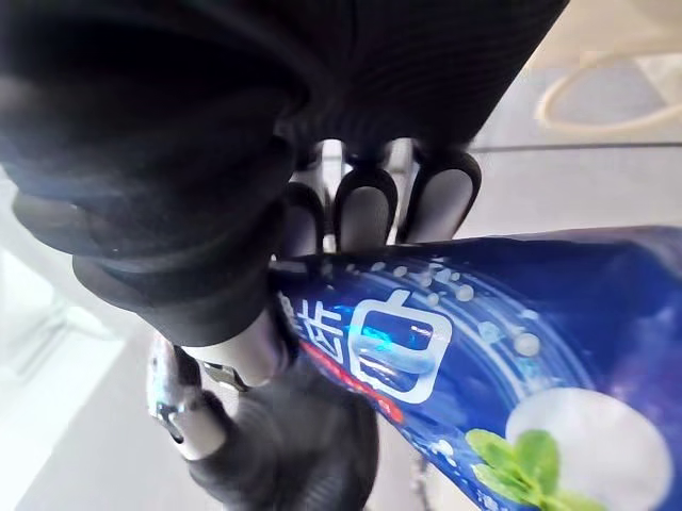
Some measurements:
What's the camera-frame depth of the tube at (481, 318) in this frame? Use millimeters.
~54 millimetres
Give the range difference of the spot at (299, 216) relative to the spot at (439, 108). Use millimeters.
~28 millimetres
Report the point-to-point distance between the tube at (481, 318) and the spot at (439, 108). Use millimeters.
~49 millimetres
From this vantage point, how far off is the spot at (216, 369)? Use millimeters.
~93 millimetres
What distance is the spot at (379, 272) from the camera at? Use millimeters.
~69 millimetres
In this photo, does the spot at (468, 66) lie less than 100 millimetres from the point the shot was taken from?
yes
